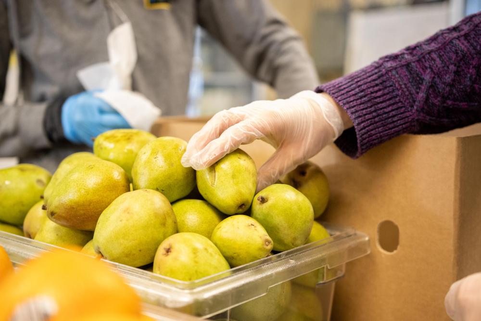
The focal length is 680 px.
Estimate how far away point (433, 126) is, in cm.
77.9
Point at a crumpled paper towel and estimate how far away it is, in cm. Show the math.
Pixel: (120, 80)
Edges: (108, 34), (136, 128)
Span in pixels = √((136 − 108)² + (128 − 34)²) = 98 px
Physical span ≈ 15.9 cm
Depth = focal length × physical span ÷ span in pixels = 680 × 15.9 ÷ 98 = 110.3 cm
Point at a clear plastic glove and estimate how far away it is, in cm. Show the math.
Pixel: (272, 128)
Edges: (185, 151), (341, 119)
Span in pixels = √((341 − 185)² + (151 − 119)²) = 159 px
Physical span ≈ 17.9 cm
Depth = focal length × physical span ÷ span in pixels = 680 × 17.9 ÷ 159 = 76.6 cm
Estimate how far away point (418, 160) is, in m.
0.743
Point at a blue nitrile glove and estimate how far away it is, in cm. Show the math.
Pixel: (88, 118)
Edges: (61, 118), (128, 122)
Span in pixels = √((128 − 61)² + (122 − 118)²) = 67 px
Physical span ≈ 10.3 cm
Depth = focal length × physical span ÷ span in pixels = 680 × 10.3 ÷ 67 = 104.5 cm
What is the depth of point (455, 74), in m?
0.752
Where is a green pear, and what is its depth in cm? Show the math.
Pixel: (134, 227)
Edges: (101, 253), (168, 200)
Span in pixels = √((168 − 101)² + (253 − 200)²) = 85 px
Physical span ≈ 8.0 cm
Depth = focal length × physical span ÷ span in pixels = 680 × 8.0 ÷ 85 = 64.0 cm
